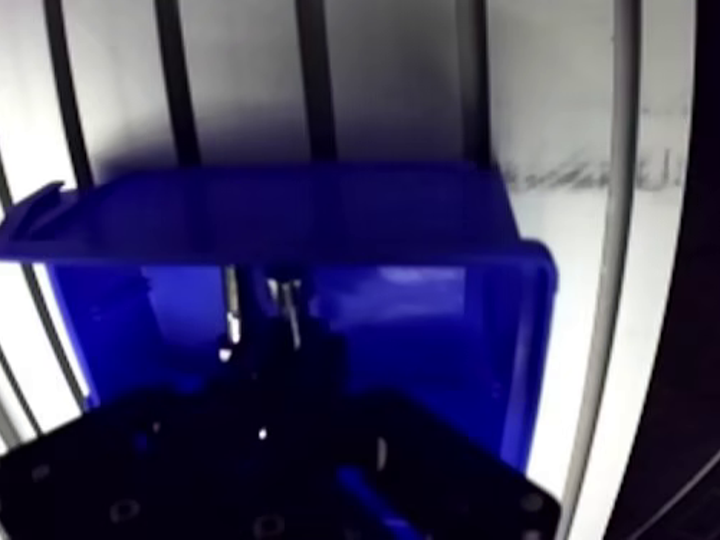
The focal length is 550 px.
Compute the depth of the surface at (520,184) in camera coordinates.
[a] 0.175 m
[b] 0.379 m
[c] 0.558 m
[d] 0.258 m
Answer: a
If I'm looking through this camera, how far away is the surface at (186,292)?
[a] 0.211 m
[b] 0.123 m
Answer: a
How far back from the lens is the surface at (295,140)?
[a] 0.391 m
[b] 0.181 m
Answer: b
